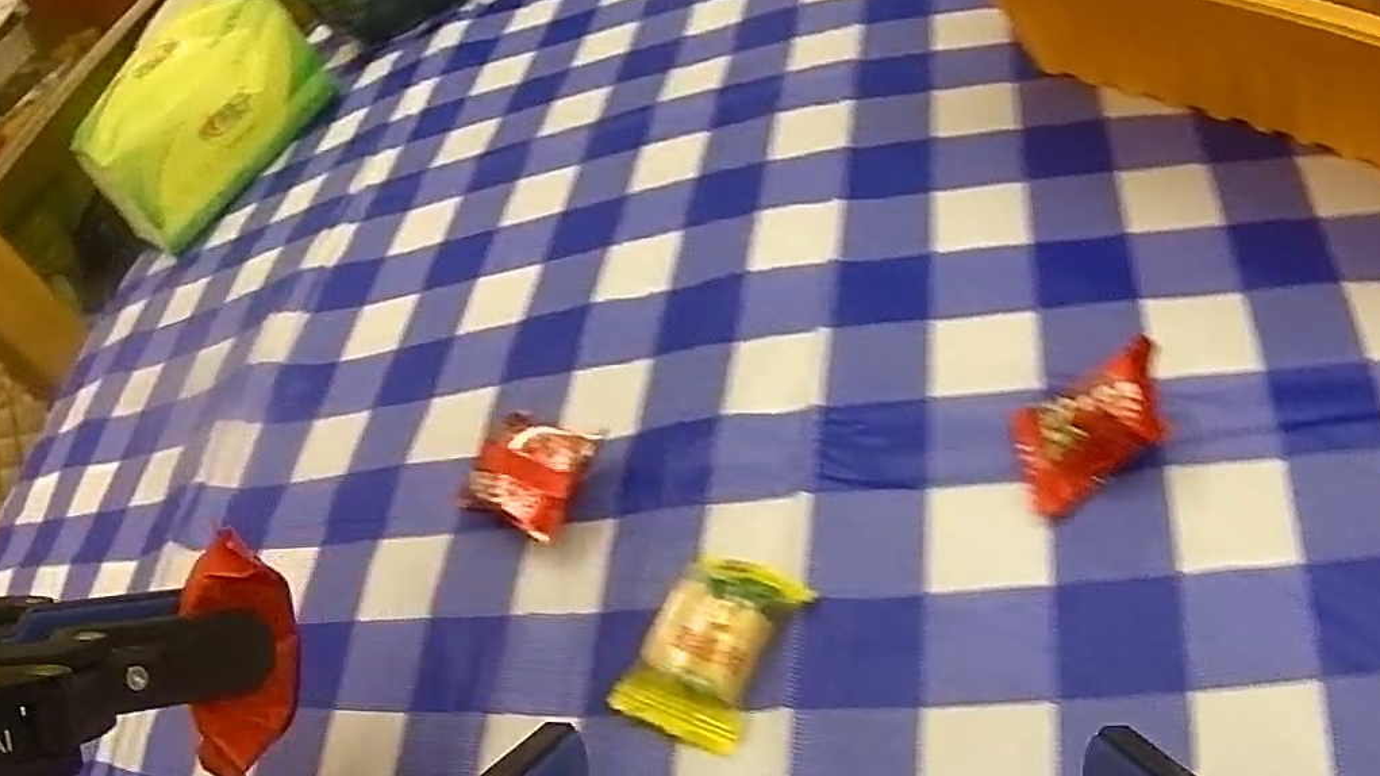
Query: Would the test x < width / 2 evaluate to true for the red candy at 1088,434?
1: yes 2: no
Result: 2
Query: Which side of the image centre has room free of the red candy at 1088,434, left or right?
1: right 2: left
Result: 2
